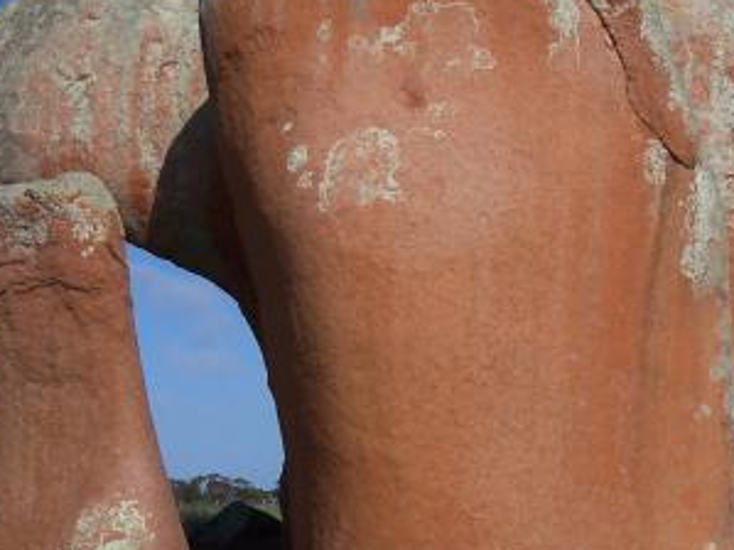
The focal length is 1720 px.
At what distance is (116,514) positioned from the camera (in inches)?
397

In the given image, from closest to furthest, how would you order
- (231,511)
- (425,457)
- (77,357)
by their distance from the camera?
(425,457) → (77,357) → (231,511)

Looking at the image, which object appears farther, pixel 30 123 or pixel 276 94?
pixel 30 123

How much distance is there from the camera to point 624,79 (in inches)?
361

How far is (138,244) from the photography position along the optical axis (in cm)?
1145

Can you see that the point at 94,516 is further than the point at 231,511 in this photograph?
No

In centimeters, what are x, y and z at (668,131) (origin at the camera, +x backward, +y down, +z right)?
(-930, -78, 164)

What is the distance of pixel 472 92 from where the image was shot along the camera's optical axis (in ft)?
29.0

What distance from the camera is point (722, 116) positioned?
10.7 m

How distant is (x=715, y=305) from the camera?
9.50 metres

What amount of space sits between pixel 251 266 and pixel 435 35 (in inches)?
67.2

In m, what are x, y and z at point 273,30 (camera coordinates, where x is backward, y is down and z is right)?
(-9.09, -1.29, -0.49)

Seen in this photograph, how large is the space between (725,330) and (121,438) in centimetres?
358

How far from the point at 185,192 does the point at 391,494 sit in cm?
318

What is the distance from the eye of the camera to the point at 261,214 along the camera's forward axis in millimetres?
9211

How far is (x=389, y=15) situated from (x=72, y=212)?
2470 mm

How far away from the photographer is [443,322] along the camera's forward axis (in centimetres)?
868

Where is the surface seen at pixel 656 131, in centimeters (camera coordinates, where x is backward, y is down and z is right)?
(-926, -77, 156)

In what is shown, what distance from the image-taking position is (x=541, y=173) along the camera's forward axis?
8.86 m

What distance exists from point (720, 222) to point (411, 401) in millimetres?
2179

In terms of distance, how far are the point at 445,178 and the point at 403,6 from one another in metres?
0.95

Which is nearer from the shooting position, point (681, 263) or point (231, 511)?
point (681, 263)

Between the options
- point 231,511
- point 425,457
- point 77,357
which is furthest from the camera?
point 231,511
